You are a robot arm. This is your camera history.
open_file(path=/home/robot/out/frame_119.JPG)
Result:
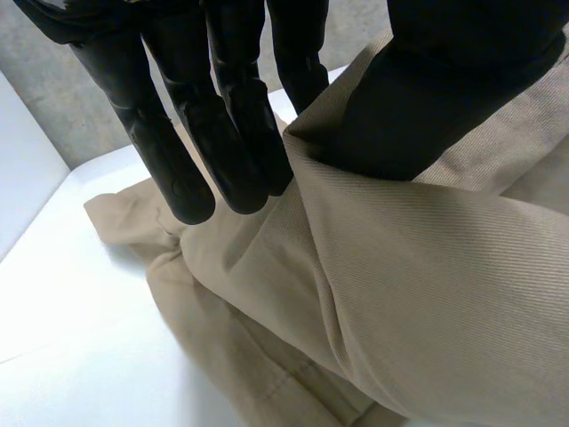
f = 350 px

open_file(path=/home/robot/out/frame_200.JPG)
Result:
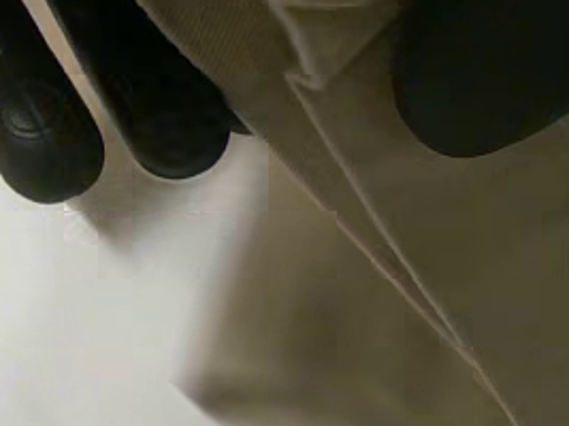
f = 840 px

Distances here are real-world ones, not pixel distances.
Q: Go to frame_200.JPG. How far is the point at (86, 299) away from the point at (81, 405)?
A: 1.6 in
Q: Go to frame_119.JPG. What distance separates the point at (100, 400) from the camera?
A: 8.6 in
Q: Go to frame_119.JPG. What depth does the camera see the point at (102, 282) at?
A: 12.9 in
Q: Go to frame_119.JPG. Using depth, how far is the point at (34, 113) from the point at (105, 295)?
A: 21.3 in
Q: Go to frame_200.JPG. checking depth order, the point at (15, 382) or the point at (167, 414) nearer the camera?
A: the point at (167, 414)
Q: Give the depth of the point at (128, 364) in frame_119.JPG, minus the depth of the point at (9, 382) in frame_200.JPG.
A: -3.3 in
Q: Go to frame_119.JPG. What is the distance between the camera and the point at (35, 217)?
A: 21.2 in
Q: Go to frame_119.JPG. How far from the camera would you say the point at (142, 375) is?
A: 8.9 in
